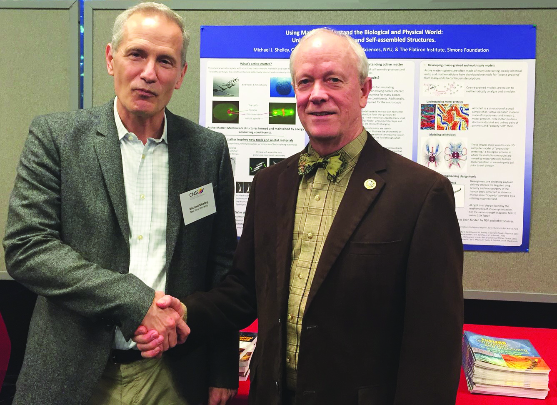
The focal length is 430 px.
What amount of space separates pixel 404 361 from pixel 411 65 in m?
1.47

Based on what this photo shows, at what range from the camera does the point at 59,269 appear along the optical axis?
1168 mm

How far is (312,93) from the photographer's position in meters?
1.23

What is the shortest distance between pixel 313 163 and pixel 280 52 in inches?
41.7

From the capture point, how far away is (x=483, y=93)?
2.03 m

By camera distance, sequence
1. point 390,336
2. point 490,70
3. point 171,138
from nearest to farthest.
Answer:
point 390,336 < point 171,138 < point 490,70

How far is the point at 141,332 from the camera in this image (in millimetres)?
1188

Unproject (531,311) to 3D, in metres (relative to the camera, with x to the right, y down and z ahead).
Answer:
(1.37, 0.59, 2.32)

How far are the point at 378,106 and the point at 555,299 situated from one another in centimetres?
124

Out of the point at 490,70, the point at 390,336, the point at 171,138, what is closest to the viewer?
the point at 390,336

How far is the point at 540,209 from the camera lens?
2.01m

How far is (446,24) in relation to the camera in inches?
80.2

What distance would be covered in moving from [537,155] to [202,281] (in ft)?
5.41

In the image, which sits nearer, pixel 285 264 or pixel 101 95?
pixel 285 264

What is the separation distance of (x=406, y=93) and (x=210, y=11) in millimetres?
1057

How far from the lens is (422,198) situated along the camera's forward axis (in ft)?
3.72

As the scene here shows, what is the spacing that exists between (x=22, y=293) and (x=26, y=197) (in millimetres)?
1783

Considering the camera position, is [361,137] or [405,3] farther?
[405,3]

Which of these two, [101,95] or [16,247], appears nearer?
[16,247]

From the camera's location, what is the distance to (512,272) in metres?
2.04

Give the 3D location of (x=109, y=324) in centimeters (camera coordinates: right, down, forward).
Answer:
(-49, 35, 123)

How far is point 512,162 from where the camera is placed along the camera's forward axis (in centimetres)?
202

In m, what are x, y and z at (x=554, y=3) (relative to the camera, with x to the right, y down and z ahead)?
(1.28, -0.92, 1.98)
